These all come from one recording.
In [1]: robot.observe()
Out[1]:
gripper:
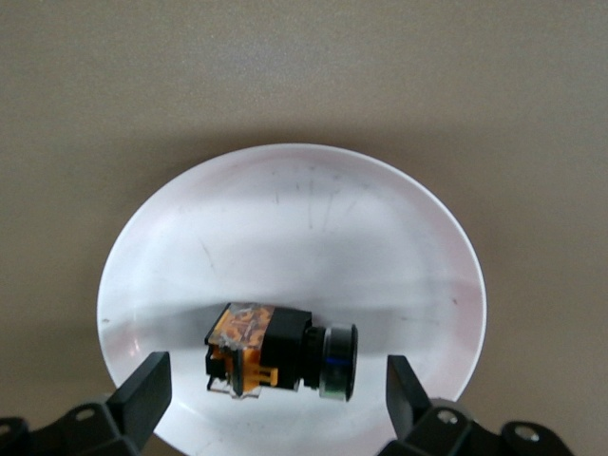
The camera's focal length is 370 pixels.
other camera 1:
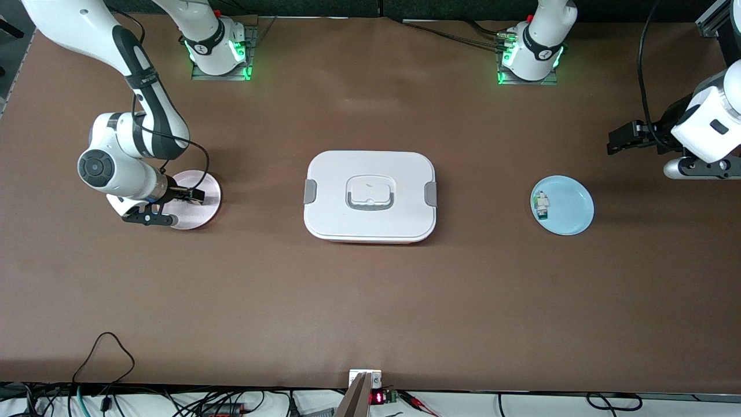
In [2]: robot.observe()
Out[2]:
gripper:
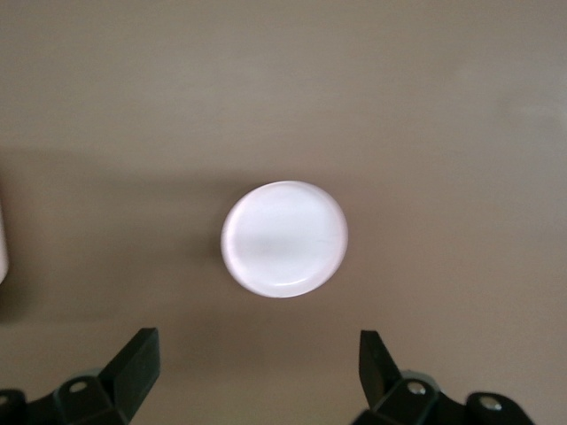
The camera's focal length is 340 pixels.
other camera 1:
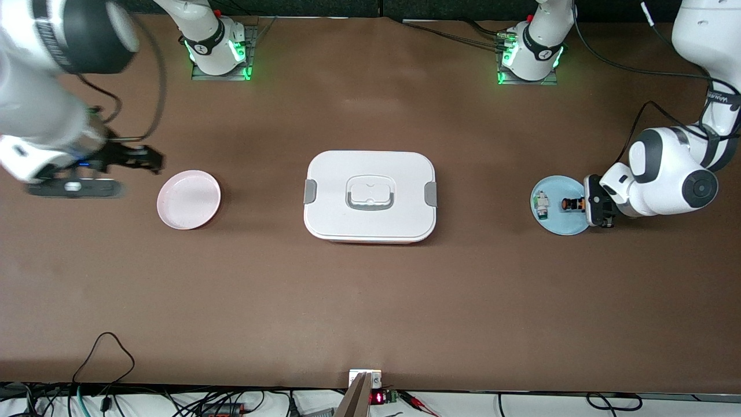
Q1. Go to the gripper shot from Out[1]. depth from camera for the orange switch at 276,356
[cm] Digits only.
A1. 15.9

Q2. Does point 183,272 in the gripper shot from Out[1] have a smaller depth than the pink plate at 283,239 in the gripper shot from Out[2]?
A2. Yes.

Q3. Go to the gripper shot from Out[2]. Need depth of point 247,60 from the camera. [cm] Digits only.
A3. 47.1

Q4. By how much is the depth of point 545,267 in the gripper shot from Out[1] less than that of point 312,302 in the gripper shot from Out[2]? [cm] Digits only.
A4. 38.0

